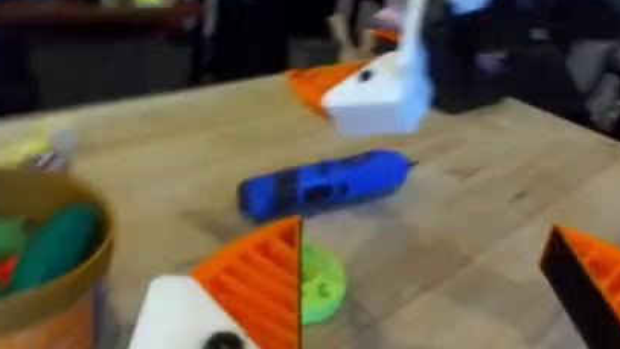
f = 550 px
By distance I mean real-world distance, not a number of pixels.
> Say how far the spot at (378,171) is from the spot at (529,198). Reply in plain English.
About 22.3 cm apart.
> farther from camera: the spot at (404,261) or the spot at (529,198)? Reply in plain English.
It's the spot at (529,198).
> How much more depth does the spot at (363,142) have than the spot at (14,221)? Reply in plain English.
Roughly 37.6 cm farther from the camera.
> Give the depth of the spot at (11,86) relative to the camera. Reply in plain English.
147.0 cm.
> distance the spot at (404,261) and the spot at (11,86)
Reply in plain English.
Just about 133.8 cm.
